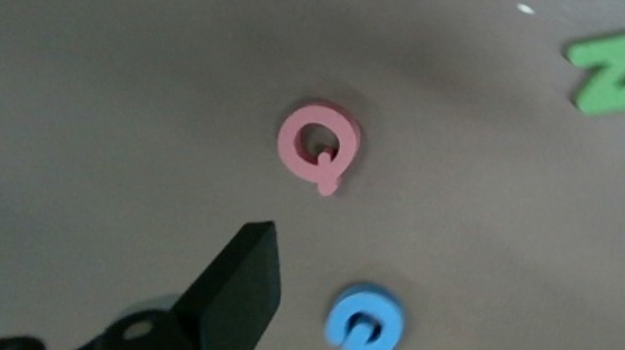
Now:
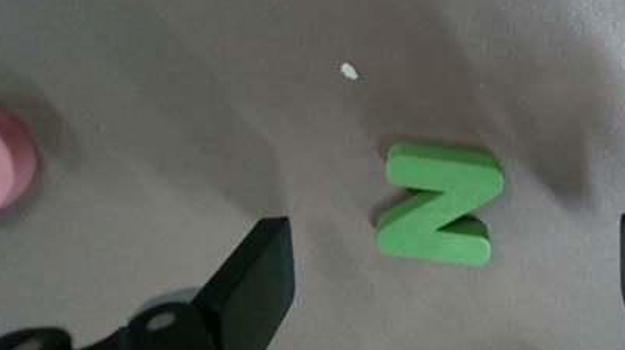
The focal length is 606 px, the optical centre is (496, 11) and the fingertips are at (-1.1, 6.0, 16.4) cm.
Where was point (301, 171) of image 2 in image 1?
[517, 82]
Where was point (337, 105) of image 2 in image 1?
[525, 32]
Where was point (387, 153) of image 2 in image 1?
[567, 52]
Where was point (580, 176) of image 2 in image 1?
out of view
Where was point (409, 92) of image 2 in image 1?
[566, 10]
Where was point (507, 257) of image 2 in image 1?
out of view
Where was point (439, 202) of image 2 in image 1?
[611, 71]
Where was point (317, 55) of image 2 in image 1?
[502, 6]
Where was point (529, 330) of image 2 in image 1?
out of view
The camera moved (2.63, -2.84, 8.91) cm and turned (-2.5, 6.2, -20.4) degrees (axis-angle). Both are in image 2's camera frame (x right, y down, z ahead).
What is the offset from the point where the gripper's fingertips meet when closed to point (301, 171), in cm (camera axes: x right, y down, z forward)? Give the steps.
Match in image 1: (517, 82)
Lens distortion: small
Corrected for the turn = (517, 82) rotated by (2.5, -6.2, 20.4) degrees = (431, 47)
Disparity in x = 431 − 301 = 130 px
Pixels from centre = 431 − 496 = -65 px
Depth = (focal length × move right − pixels from centre × move ahead) ÷ disparity = (606 × 2.63 − (-65) × 8.91) ÷ 130 = (1593.78 − (-579.15)) ÷ 130 = 2172.93 ÷ 130 = 16.7 cm
Right of the camera = (x − centre x) × depth ÷ focal length = (301 − 496) × 16.7 ÷ 606 = -5.4 cm
Down from the camera = (y − centre y) × depth ÷ focal length = (171 − 11) × 16.7 ÷ 606 = 4.4 cm
From the fingertips = (right, down, depth) − fingertips = (-5.4, 4.4, 16.7) − (-1.1, 6.0, 16.4) = (-4.3, -1.6, 0.3) cm
Between the fingers? maybe
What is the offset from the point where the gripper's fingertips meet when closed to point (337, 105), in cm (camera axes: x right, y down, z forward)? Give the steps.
Match in image 1: (525, 32)
Lens distortion: small
Corrected for the turn = (525, 32) rotated by (2.5, -6.2, 20.4) degrees = (456, 3)
Disparity in x = 456 − 337 = 119 px
Pixels from centre = 456 − 496 = -40 px
Depth = (focal length × move right − pixels from centre × move ahead) ÷ disparity = (606 × 2.63 − (-40) × 8.91) ÷ 119 = (1593.78 − (-356.4)) ÷ 119 = 1950.18 ÷ 119 = 16.4 cm
Right of the camera = (x − centre x) × depth ÷ focal length = (337 − 496) × 16.4 ÷ 606 = -4.3 cm
Down from the camera = (y − centre y) × depth ÷ focal length = (105 − 11) × 16.4 ÷ 606 = 2.5 cm
From the fingertips = (right, down, depth) − fingertips = (-4.3, 2.5, 16.4) − (-1.1, 6.0, 16.4) = (-3.2, -3.5, 0.0) cm
Between the fingers? no
